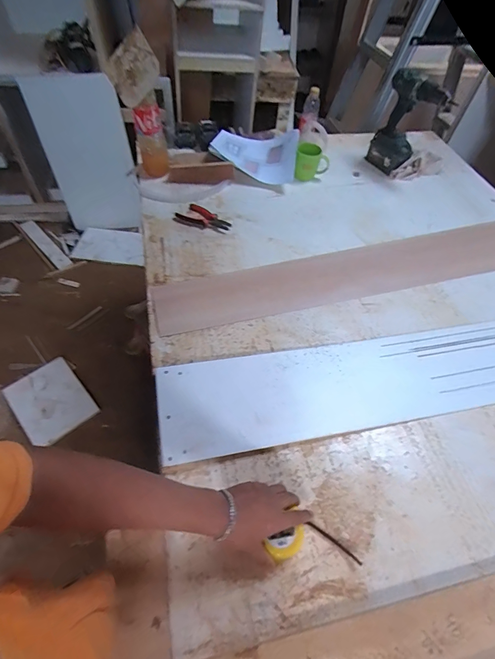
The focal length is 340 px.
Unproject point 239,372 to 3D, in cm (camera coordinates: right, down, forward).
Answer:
(-1.7, 8.8, 70.6)

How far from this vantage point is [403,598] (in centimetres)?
50.9

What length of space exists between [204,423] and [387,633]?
0.407 m

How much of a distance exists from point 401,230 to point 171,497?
0.984 m

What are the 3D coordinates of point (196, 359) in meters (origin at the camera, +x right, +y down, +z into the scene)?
(-0.110, 0.064, 0.737)

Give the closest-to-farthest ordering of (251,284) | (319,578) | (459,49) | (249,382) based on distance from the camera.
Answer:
(319,578) → (249,382) → (251,284) → (459,49)

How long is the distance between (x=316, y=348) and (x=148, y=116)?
0.824 metres

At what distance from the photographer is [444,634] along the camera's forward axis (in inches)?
18.89

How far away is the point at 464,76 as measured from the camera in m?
1.822

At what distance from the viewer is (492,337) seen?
0.813 metres

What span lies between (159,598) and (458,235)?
1183mm

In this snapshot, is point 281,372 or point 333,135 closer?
point 281,372

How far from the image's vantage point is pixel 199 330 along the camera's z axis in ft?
2.558

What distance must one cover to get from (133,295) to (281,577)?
1603mm

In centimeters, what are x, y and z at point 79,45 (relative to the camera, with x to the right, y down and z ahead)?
(-87.0, -146.8, 176.5)

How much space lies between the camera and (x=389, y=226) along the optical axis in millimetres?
1049

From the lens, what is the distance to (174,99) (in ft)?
6.193

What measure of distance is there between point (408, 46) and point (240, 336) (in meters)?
1.465

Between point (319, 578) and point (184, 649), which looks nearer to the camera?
point (184, 649)

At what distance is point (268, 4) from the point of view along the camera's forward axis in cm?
215.2

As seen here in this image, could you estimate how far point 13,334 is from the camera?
1.625 meters

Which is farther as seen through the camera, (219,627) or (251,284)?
(251,284)

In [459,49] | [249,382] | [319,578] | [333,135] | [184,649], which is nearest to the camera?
[184,649]
